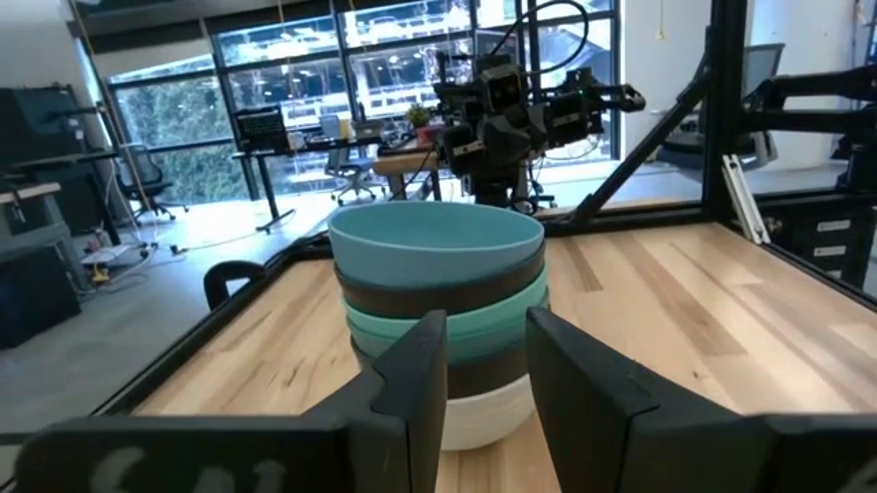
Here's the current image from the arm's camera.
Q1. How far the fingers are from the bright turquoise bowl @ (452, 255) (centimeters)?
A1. 14 centimeters

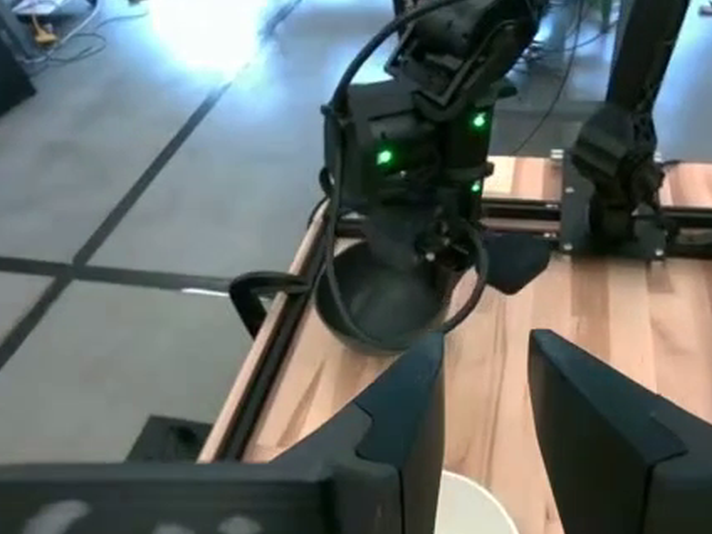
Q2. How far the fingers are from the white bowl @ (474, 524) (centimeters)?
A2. 37 centimeters

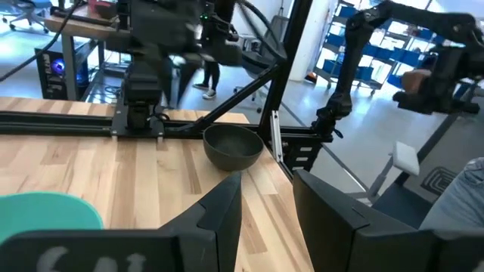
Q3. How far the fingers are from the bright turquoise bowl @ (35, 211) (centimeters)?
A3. 24 centimeters

